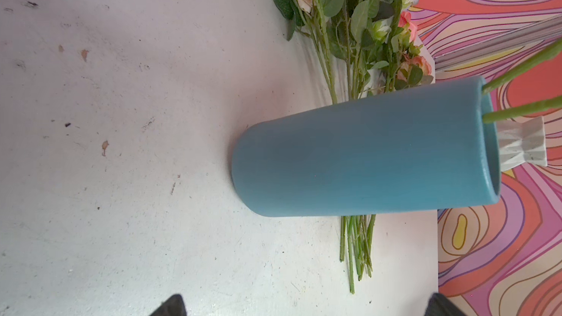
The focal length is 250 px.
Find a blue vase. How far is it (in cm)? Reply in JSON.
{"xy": [400, 151], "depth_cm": 14.8}
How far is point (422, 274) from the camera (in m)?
0.61
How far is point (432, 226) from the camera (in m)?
0.69
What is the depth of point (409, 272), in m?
0.56
